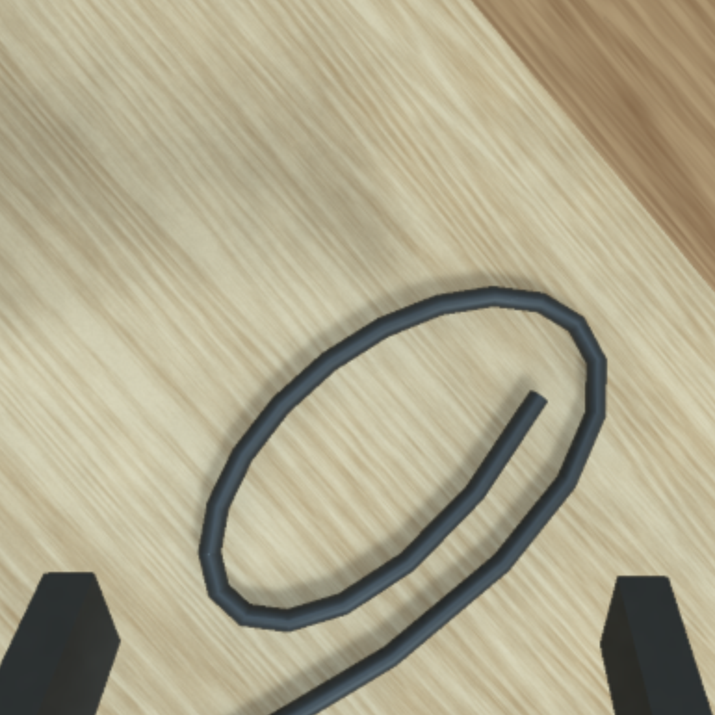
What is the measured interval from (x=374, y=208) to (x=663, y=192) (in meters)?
0.093

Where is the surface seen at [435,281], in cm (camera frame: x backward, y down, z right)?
(-23.1, -2.3, 2.3)

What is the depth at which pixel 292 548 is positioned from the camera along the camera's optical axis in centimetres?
21.9

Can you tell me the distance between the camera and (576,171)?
0.784ft

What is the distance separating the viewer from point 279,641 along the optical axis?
21.6cm

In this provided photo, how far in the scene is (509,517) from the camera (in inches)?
8.87

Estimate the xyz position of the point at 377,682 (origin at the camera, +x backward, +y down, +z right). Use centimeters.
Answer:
(-21.7, 9.3, 0.6)

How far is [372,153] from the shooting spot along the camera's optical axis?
23.4 centimetres

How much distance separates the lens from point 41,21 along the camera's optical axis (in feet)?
0.754

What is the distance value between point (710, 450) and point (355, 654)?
12.5 cm

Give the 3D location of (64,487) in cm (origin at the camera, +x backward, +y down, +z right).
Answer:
(-21.6, 3.6, -8.0)

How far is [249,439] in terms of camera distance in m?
0.215

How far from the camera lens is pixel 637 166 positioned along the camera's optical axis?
242 mm

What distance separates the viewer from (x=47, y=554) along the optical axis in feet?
0.701

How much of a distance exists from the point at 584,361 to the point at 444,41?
0.349 ft
